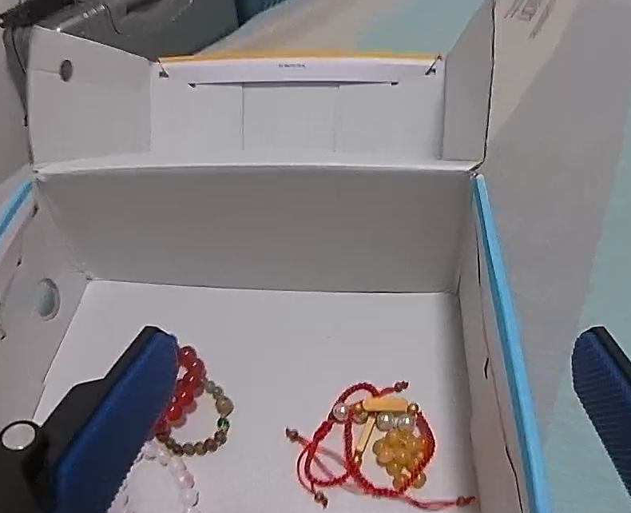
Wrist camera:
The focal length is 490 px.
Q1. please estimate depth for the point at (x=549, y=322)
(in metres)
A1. 0.347

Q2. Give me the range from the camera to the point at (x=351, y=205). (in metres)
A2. 0.331

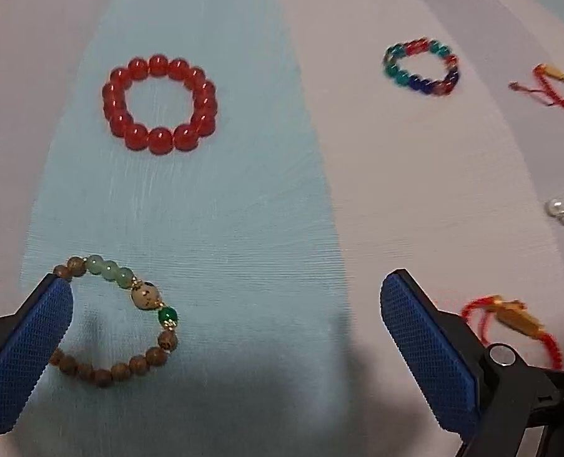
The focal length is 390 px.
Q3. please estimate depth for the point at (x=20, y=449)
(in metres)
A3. 0.116

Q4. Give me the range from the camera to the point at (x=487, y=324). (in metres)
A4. 0.171

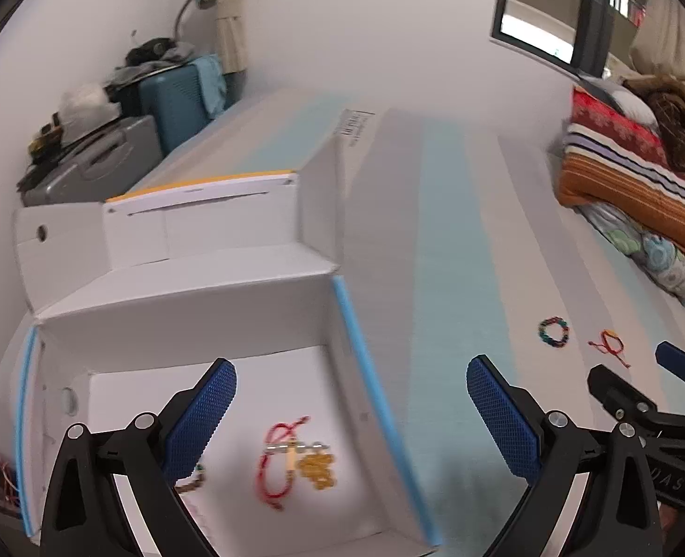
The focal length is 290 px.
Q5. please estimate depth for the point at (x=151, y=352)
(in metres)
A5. 0.253

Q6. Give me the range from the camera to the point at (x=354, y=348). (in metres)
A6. 0.203

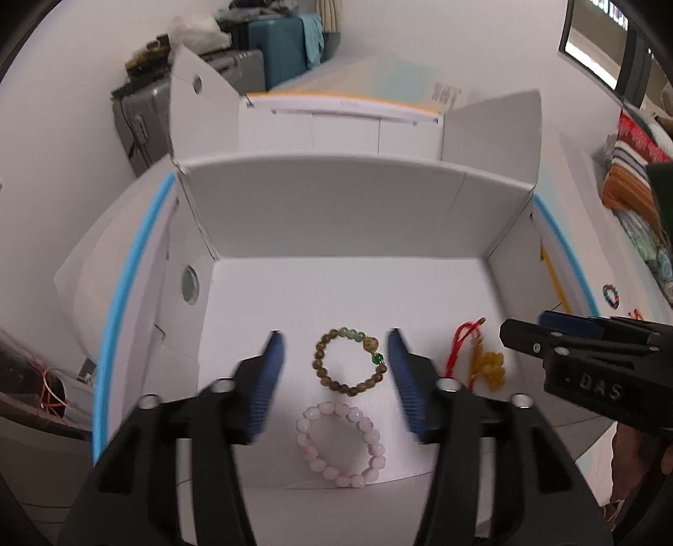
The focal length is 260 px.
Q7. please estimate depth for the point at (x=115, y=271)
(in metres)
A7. 0.228

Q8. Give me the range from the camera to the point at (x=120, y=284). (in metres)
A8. 0.106

